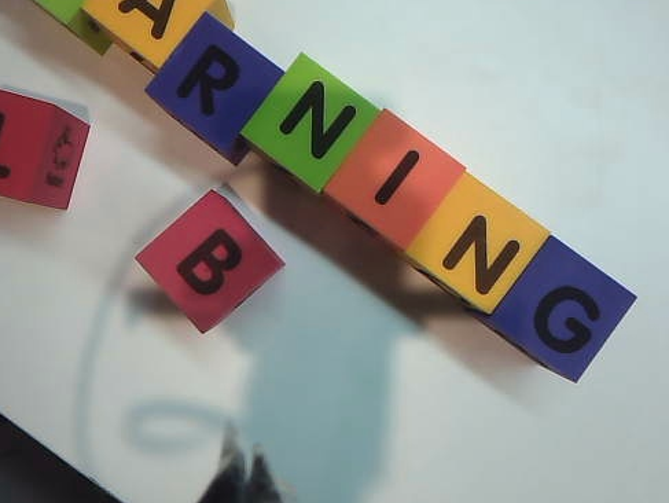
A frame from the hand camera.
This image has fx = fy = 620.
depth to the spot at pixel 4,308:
34.7cm
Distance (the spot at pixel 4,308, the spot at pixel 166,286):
11.6cm
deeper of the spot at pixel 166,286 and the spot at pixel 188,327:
The spot at pixel 188,327
